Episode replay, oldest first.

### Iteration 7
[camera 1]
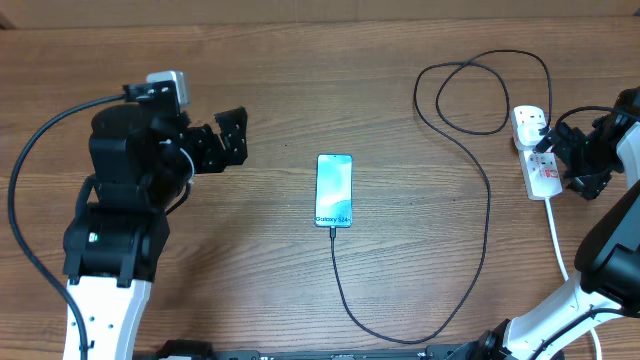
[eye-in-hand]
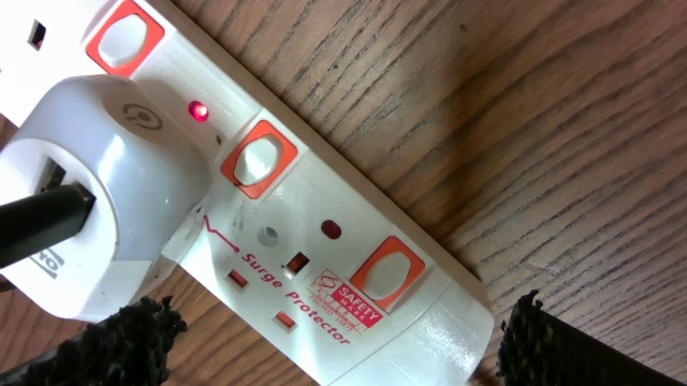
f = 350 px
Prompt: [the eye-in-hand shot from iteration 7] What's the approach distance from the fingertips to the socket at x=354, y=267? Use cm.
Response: 2.0 cm


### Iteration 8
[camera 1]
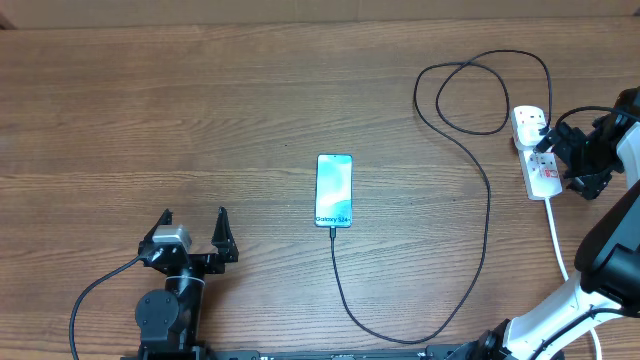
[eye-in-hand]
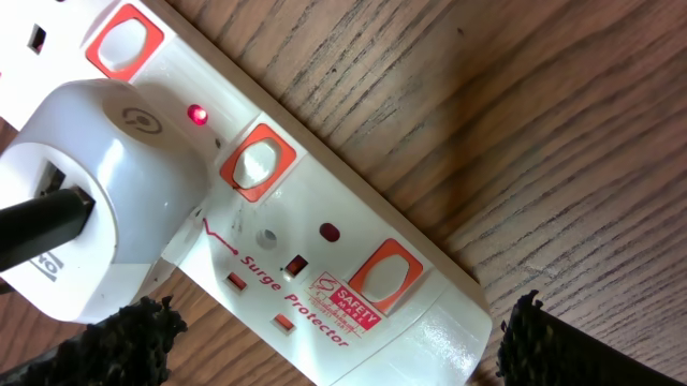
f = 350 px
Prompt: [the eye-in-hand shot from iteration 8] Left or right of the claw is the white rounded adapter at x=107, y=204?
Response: Left

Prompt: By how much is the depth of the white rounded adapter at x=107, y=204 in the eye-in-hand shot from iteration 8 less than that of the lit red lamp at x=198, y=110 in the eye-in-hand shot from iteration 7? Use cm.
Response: 2.7 cm

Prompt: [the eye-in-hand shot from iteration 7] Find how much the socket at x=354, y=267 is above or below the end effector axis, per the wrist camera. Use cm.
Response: Up: 0.2 cm

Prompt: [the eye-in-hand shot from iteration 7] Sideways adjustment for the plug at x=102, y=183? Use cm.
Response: Left: 5.4 cm

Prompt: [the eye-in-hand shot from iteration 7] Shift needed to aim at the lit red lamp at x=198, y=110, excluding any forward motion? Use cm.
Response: Left: 4.4 cm, up: 4.9 cm

